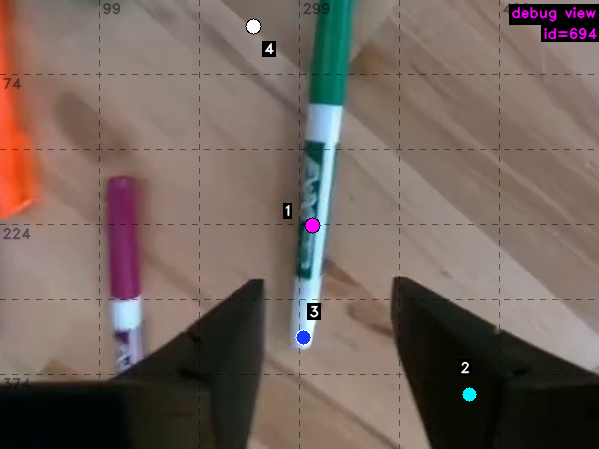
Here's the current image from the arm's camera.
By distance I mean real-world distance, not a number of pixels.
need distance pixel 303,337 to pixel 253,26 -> 112 mm
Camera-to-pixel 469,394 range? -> 68 mm
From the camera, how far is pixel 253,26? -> 131 mm
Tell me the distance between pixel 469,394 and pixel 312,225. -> 81 mm
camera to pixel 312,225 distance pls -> 140 mm
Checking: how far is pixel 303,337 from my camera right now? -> 157 mm
